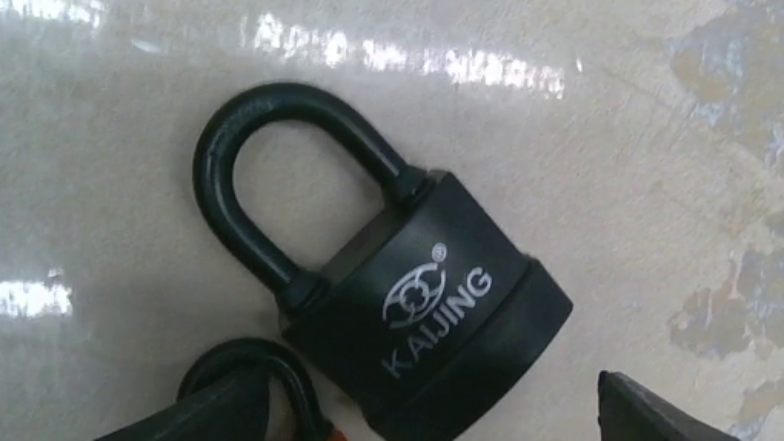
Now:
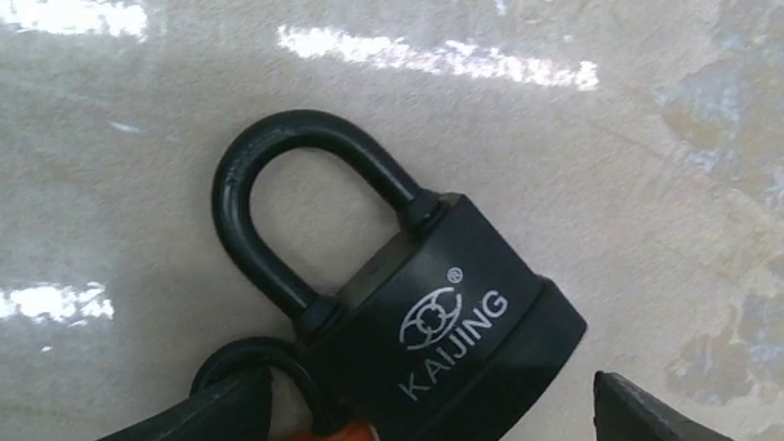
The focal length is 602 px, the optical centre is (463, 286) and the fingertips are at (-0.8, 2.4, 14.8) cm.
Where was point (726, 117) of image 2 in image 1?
[730, 71]
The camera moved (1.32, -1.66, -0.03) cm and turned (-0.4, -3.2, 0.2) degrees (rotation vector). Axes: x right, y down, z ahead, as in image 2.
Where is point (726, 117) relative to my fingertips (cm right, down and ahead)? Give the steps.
Match in image 1: (730, 71)
Lens distortion: small
With the camera's turn undone = (730, 71) rotated by (0.4, 3.2, -0.2) degrees = (771, 59)
Shift in y = 59 - 117 = -58 px
Pixels from centre = 59 - 286 = -227 px
Depth = (focal length × move down - pixels from centre × move ahead) / shift = (602 × (-1.66) - (-227) × (-0.03)) / (-58) = (-999.32 - 6.81) / (-58) = -1006.13 / (-58) = 17.3 cm
Right of the camera = (x - centre x) × depth / focal length = (726 - 463) × 17.3 / 602 = 7.6 cm
Down from the camera = (y - centre y) × depth / focal length = (117 - 286) × 17.3 / 602 = -4.9 cm
From the fingertips = (right, down, depth) - fingertips = (7.6, -4.9, 17.3) - (-0.8, 2.4, 14.8) = (8.4, -7.3, 2.5) cm
Would the fingertips close on that exact spot? no
